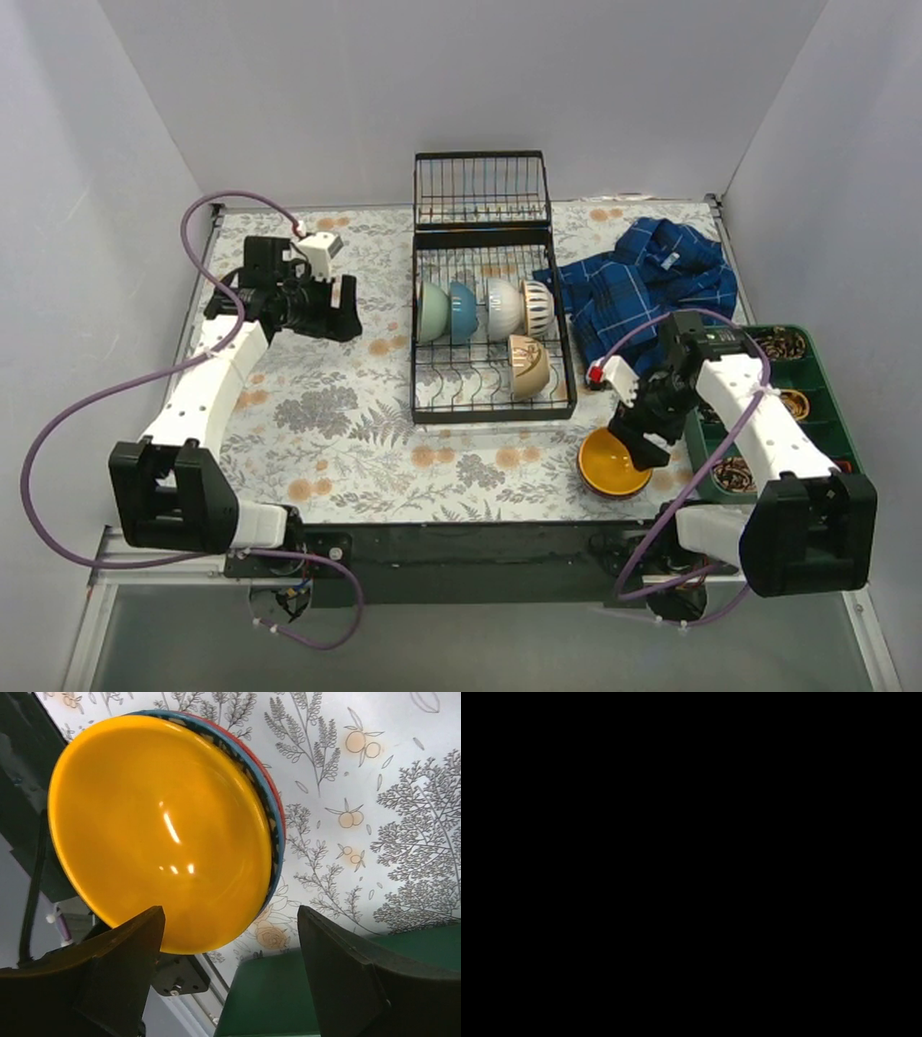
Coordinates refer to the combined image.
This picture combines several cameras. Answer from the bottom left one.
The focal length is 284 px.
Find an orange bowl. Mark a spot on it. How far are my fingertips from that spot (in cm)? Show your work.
Where the fingertips would meet: at (228, 904), depth ≈ 14.9 cm
Orange bowl: at (159, 828), depth ≈ 16.4 cm
Ahead = object depth − fingertip depth = 16.4 − 14.9 = 1.5 cm
Right of the fingertips ≈ -4.0 cm
Down from the fingertips ≈ -4.2 cm
Straight-line distance = √(ahead² + right² + down²) = √(1.5² + (-4.0)² + (-4.2)²) = 6.0 cm
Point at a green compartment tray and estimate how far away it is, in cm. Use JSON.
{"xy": [288, 994], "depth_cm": 20.9}
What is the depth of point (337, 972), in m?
0.091
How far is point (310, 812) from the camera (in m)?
0.187
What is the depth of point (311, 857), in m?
0.204
